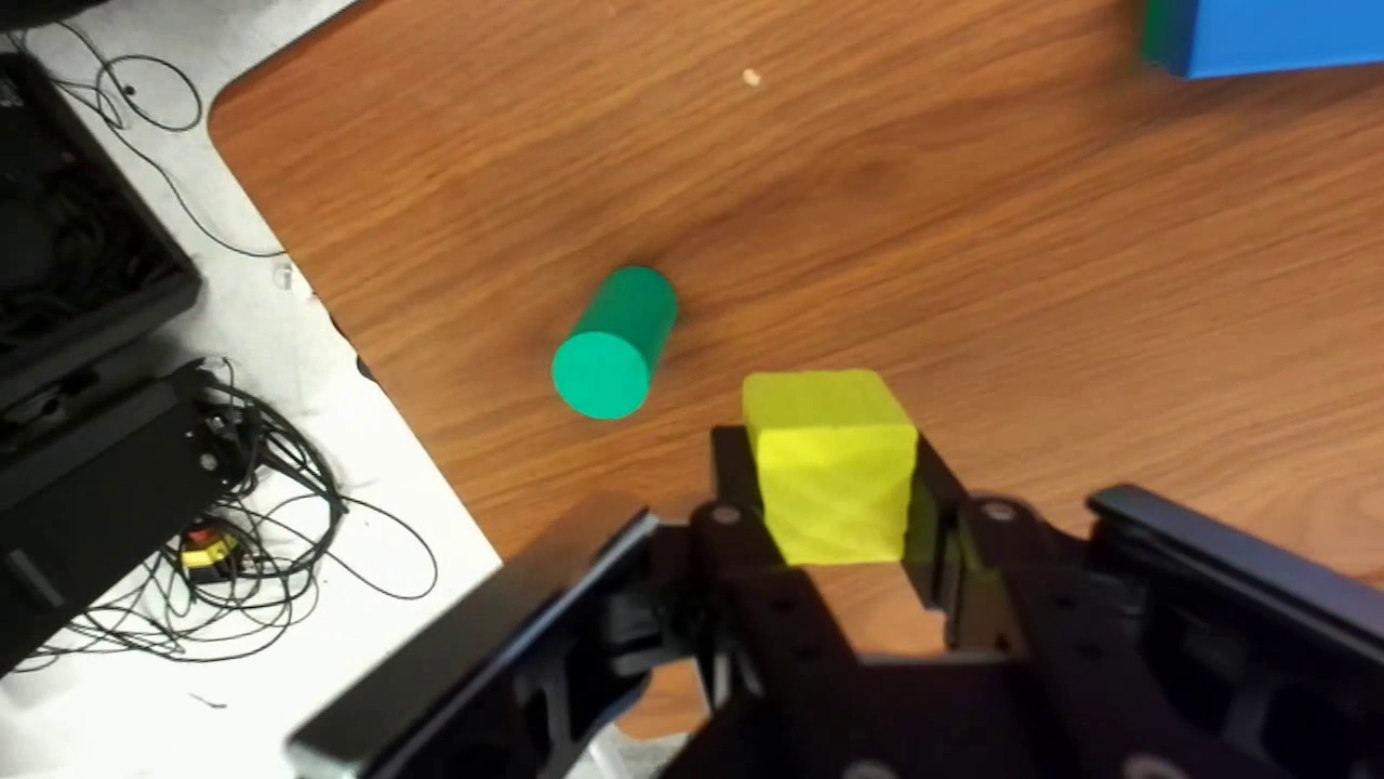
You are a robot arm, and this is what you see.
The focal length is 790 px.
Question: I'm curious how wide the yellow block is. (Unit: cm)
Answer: 3.0

